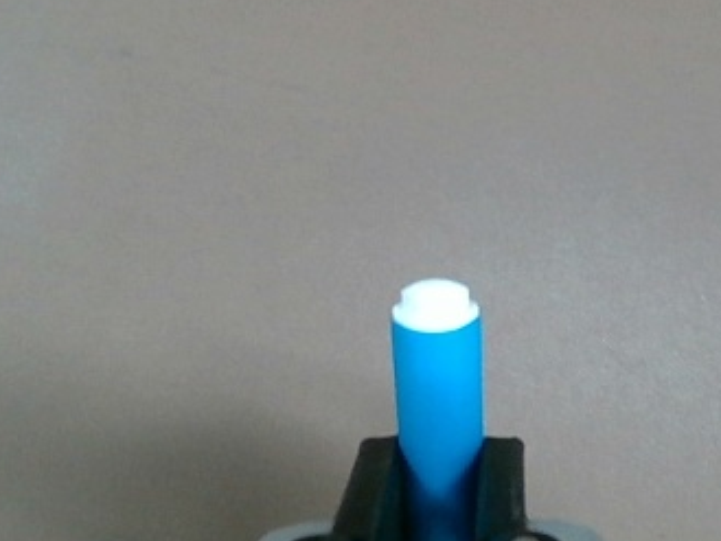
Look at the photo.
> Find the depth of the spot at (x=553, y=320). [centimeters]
Estimated at 32.7 cm.
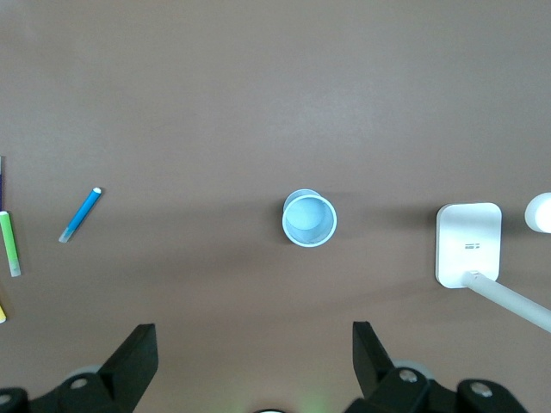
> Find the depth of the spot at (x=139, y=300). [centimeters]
Estimated at 68.1 cm.
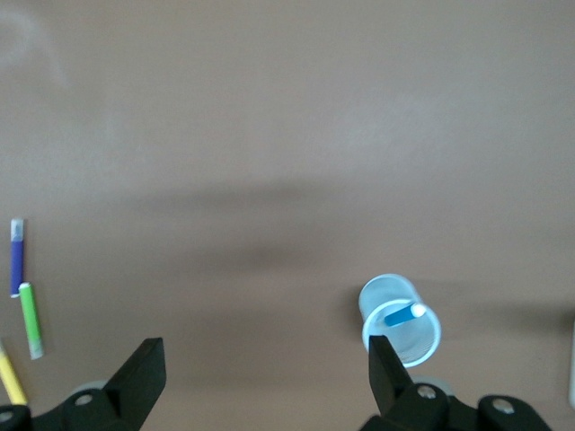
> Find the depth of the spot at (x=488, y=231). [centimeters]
Estimated at 47.9 cm.
